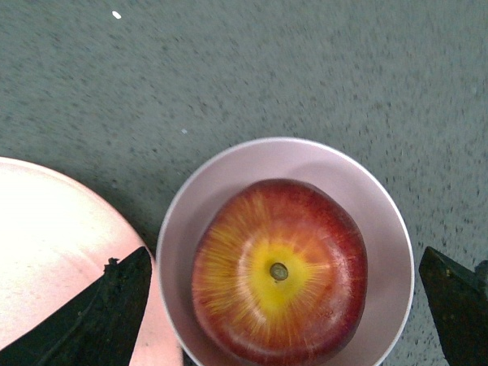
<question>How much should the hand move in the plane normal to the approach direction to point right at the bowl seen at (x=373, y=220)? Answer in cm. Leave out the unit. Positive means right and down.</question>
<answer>(+5, +2)</answer>
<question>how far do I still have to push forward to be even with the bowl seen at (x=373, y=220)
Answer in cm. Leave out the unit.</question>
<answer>6</answer>
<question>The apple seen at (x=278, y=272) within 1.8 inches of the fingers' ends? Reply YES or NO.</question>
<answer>YES</answer>
